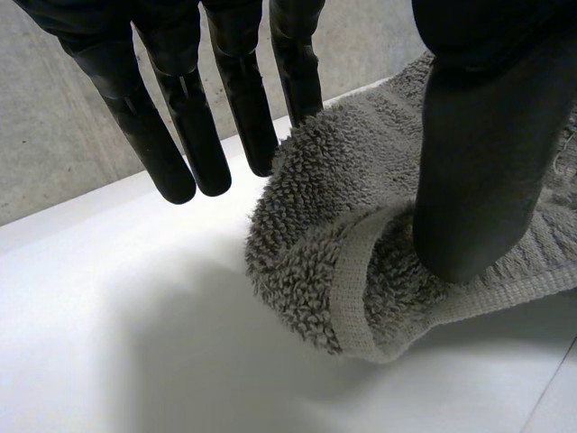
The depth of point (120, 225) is 32.2 cm.
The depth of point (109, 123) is 49.9 cm.
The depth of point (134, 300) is 21.6 cm.
